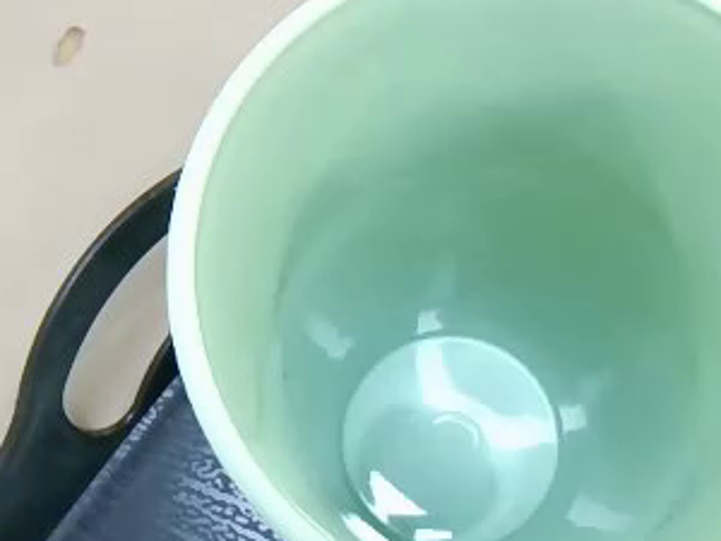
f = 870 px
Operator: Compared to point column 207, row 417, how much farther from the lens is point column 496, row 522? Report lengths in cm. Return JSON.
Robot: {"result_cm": 13.0}
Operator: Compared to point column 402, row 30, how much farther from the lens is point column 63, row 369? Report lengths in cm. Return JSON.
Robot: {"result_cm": 11.6}
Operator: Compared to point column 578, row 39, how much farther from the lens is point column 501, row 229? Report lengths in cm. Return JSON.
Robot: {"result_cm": 5.4}
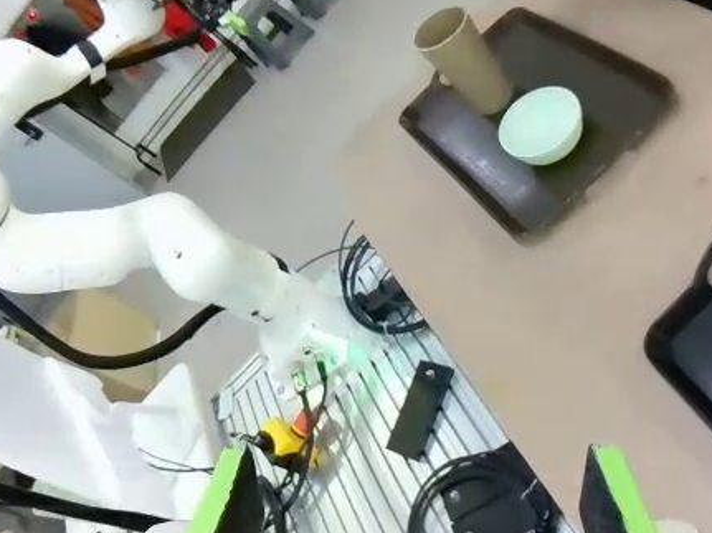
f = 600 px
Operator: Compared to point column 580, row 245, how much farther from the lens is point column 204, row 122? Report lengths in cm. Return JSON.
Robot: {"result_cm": 347.3}
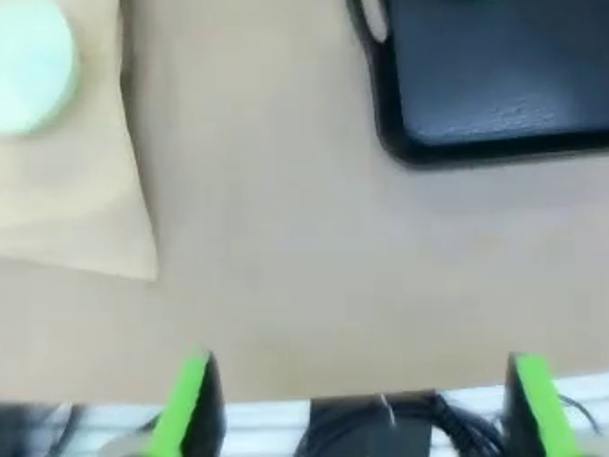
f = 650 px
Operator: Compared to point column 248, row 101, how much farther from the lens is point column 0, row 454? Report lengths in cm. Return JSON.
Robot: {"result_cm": 15.7}
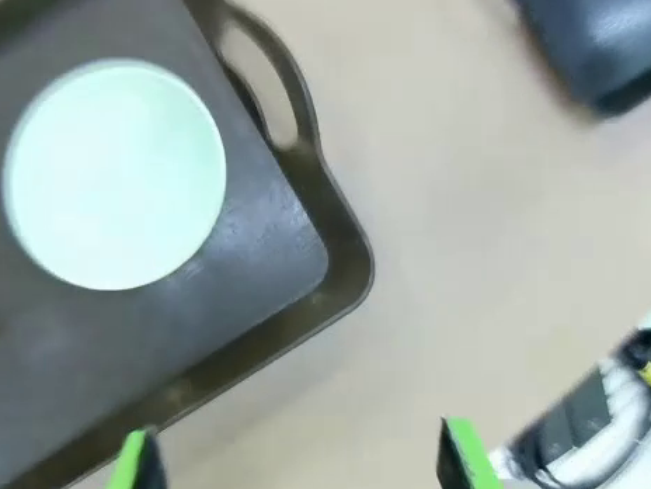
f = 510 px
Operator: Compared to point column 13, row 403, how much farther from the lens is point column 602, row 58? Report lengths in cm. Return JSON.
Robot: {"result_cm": 9.7}
